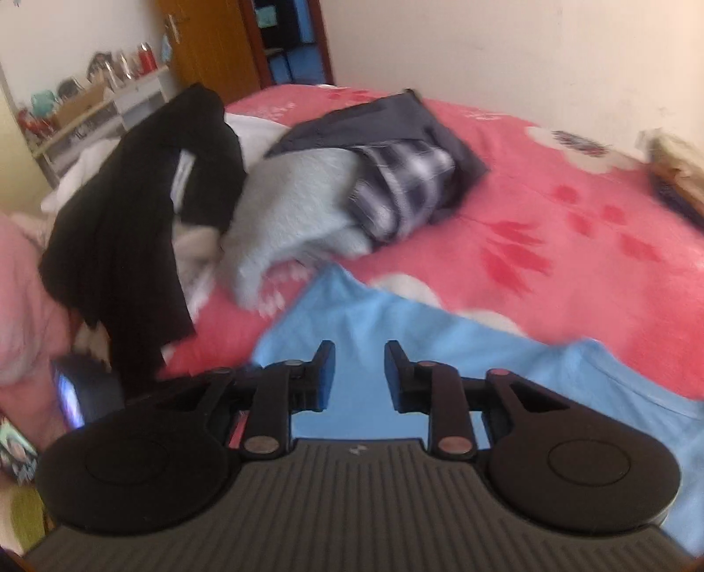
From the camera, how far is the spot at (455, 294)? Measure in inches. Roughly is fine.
It's roughly 13in from the lens.
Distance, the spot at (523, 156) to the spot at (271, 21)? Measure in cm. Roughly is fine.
About 209cm.
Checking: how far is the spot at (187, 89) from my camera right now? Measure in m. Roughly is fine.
Approximately 0.36m.
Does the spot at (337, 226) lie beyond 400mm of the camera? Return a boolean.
False
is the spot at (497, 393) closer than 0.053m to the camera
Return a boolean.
False
